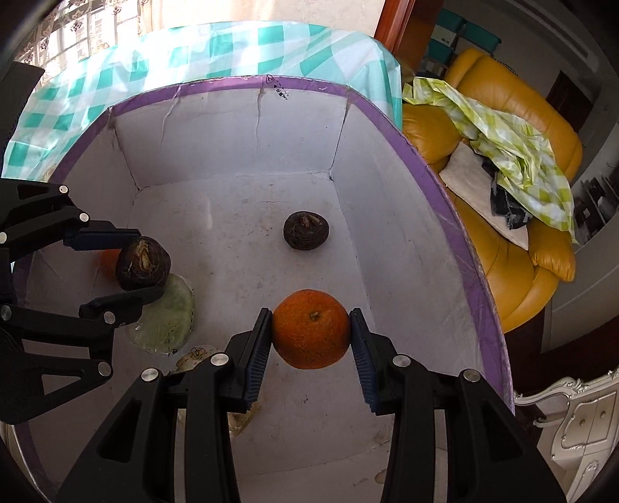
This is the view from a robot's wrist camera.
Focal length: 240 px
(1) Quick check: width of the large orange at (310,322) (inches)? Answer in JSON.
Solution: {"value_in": 1.4}
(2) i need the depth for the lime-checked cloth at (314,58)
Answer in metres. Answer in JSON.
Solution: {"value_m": 0.254}
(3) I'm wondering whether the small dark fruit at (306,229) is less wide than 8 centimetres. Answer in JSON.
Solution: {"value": true}
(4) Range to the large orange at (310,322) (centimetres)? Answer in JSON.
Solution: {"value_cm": 10.3}
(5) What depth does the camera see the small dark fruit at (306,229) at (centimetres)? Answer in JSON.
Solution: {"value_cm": 20.5}
